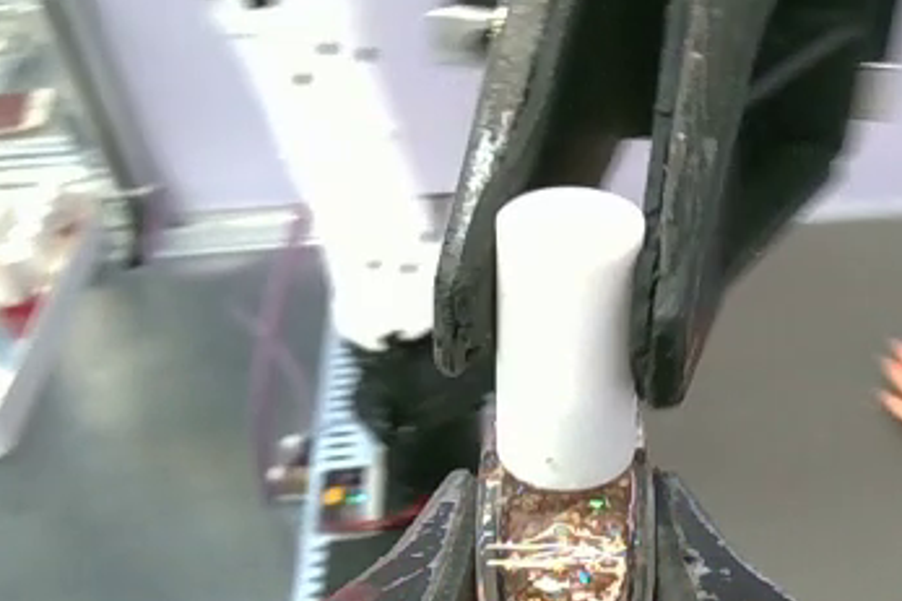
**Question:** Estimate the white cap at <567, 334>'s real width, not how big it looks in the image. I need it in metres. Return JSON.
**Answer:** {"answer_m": 0.014}

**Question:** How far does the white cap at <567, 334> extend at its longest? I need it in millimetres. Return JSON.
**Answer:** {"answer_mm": 33}

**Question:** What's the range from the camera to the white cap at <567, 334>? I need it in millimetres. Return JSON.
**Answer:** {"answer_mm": 103}

